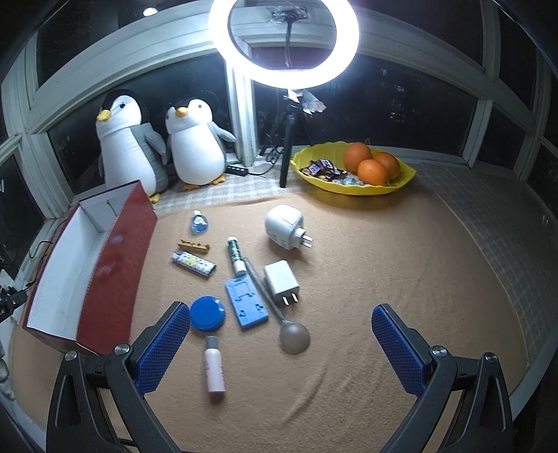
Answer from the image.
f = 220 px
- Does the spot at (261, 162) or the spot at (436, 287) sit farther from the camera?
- the spot at (261, 162)
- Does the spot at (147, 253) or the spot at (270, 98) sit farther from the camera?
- the spot at (270, 98)
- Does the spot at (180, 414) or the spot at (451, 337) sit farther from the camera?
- the spot at (451, 337)
